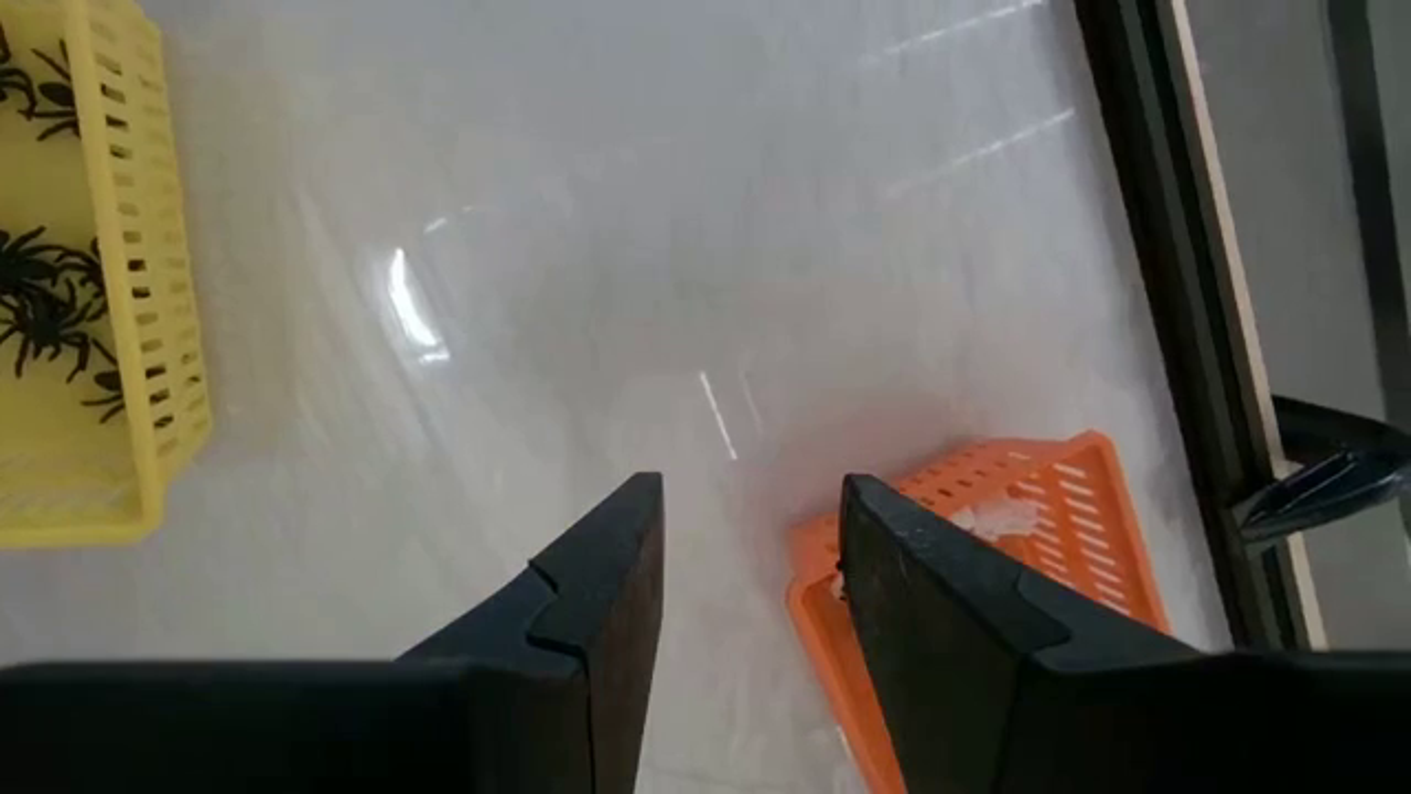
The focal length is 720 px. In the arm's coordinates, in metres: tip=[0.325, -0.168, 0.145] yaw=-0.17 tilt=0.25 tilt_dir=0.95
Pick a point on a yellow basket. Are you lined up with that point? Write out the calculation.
Yellow basket: at (80, 495)
Going straight down, the gripper lands at: (684, 391)
Offset right in the image: about -0.172 m
Offset up in the image: about -0.021 m
Image right, in the arm's axes = (cos(yaw), sin(yaw)) = (cos(-0.17), sin(-0.17)) = (0.986, -0.169)
Image up, in the arm's axes = (-sin(yaw), cos(yaw)) = (0.169, 0.986)
Move = offset right * image right + offset up * image up = -0.172 * (0.986, -0.169) + (-0.021) * (0.169, 0.986) = (-0.173, 0.008) m
Target = tip + move = (0.325, -0.168) + (-0.173, 0.008) = (0.152, -0.160) m
Length of the move = sqrt((-0.173)^2 + 0.008^2) = 0.173 m
Lined up (within 0.02 m)? 0.173 >= 0.02, so no
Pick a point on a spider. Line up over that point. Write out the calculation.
Spider: at (47, 318)
Going straight down, the gripper lands at: (684, 391)
Offset right in the image: about -0.194 m
Offset up in the image: about 0.027 m
Image right, in the arm's axes = (cos(yaw), sin(yaw)) = (cos(-0.17), sin(-0.17)) = (0.986, -0.169)
Image up, in the arm's axes = (-sin(yaw), cos(yaw)) = (0.169, 0.986)
Move = offset right * image right + offset up * image up = -0.194 * (0.986, -0.169) + 0.027 * (0.169, 0.986) = (-0.187, 0.059) m
Target = tip + move = (0.325, -0.168) + (-0.187, 0.059) = (0.138, -0.109) m
Length of the move = sqrt((-0.187)^2 + 0.059^2) = 0.196 m
Lined up to begin with (within 0.02 m)? 0.196 >= 0.02, so no
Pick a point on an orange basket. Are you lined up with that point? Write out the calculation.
Orange basket: at (1085, 550)
Going straight down, the gripper lands at: (684, 391)
Offset right in the image: about 0.140 m
Offset up in the image: about -0.055 m
Image right, in the arm's axes = (cos(yaw), sin(yaw)) = (cos(-0.17), sin(-0.17)) = (0.986, -0.169)
Image up, in the arm's axes = (-sin(yaw), cos(yaw)) = (0.169, 0.986)
Move = offset right * image right + offset up * image up = 0.140 * (0.986, -0.169) + (-0.055) * (0.169, 0.986) = (0.129, -0.078) m
Target = tip + move = (0.325, -0.168) + (0.129, -0.078) = (0.454, -0.246) m
Length of the move = sqrt(0.129^2 + (-0.078)^2) = 0.151 m
Lined up (within 0.02 m)? 0.151 >= 0.02, so no
